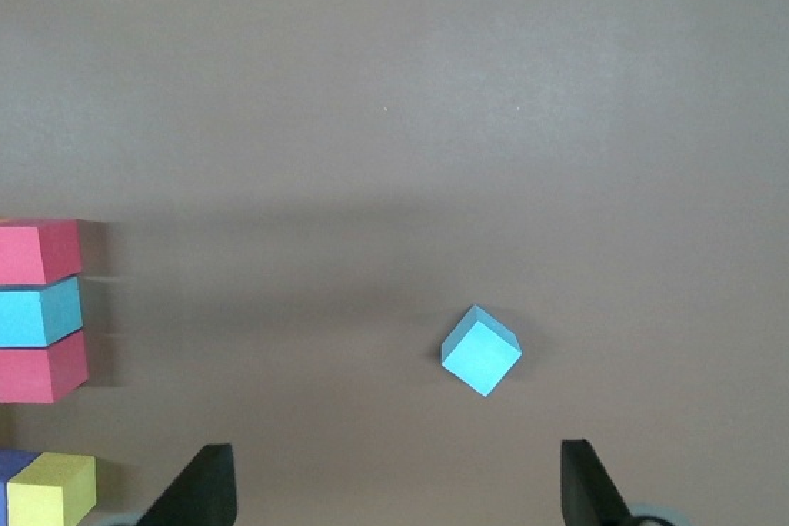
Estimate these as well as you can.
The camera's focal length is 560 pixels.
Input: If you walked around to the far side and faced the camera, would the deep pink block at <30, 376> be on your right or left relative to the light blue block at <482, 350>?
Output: Right
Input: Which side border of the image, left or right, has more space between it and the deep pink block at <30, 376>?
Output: Right
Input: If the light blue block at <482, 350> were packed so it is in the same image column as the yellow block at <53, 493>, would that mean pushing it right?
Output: No
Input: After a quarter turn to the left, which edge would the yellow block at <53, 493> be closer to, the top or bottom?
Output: Bottom
